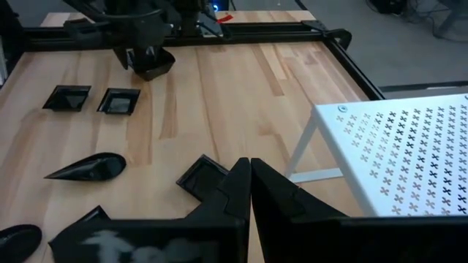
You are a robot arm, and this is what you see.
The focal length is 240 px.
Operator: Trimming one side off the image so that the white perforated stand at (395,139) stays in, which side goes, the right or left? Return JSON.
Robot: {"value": "left"}
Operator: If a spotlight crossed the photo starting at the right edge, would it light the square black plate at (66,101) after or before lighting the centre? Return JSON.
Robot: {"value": "after"}
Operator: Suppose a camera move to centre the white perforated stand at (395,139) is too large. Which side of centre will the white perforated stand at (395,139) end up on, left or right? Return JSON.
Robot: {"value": "left"}
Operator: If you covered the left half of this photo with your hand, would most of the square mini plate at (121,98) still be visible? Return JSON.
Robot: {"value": "no"}
